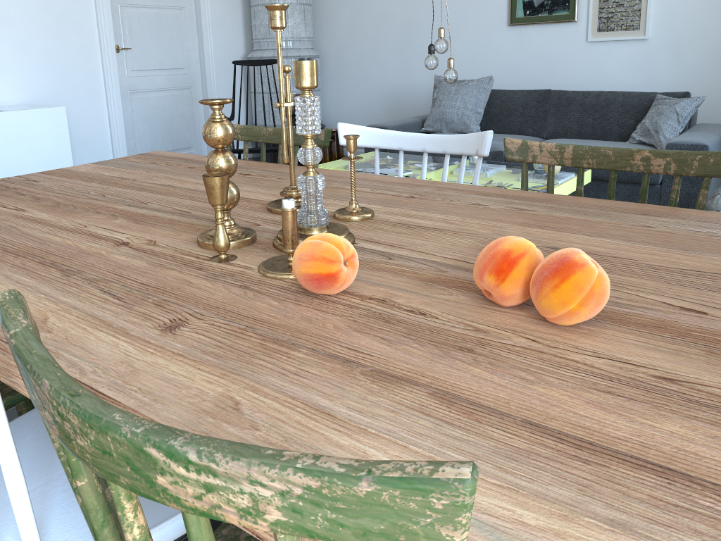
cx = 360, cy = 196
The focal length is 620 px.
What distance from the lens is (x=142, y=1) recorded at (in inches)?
211

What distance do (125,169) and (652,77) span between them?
404cm

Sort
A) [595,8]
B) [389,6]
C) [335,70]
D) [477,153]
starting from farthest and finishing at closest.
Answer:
1. [335,70]
2. [389,6]
3. [595,8]
4. [477,153]

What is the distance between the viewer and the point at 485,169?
33.5ft

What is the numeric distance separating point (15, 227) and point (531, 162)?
1.09 meters

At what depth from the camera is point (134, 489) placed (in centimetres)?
38

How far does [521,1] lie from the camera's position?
5039 mm

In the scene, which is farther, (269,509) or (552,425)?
(552,425)

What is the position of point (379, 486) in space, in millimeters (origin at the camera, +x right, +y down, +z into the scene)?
(9, 142, 303)

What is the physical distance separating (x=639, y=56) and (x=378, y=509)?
490cm

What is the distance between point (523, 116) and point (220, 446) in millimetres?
4686

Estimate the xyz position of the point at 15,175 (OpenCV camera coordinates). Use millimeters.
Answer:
(-2267, -141, 4069)

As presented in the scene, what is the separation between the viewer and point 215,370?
0.63 meters

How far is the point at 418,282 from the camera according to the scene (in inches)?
33.9

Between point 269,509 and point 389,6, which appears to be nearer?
point 269,509

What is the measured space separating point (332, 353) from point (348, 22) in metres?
5.76

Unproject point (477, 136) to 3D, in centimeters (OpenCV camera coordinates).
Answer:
(28, -14, 148)

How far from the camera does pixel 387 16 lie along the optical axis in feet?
19.1

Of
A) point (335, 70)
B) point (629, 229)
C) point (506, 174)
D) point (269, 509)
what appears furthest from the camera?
point (506, 174)

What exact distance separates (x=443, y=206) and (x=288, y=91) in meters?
0.39

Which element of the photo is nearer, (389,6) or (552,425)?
(552,425)

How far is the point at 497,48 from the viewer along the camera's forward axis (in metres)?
5.24

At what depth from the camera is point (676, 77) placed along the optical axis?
176 inches
